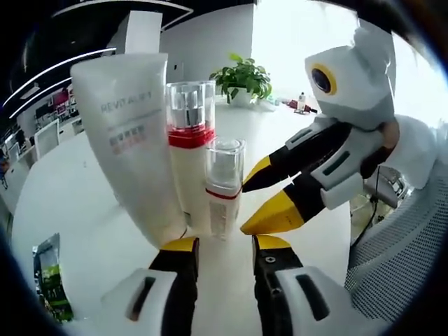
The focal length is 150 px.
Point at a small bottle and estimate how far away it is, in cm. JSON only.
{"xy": [225, 155], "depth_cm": 10.8}
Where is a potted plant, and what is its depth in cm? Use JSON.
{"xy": [245, 83], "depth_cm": 76.3}
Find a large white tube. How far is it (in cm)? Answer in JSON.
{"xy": [119, 90], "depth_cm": 5.2}
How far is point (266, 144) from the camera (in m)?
0.404
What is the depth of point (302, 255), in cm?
14.2
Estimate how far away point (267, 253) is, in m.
0.076
